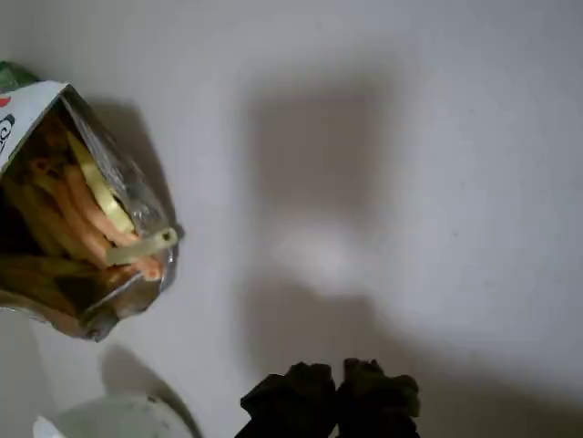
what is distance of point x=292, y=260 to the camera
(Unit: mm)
167 mm

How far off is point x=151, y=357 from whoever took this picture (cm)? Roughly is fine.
25 cm

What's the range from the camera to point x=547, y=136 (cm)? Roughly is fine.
11 cm

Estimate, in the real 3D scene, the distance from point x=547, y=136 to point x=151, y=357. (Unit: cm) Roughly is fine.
23 cm

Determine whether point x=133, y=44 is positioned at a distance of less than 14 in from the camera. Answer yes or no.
Yes

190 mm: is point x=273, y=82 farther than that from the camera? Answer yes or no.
No

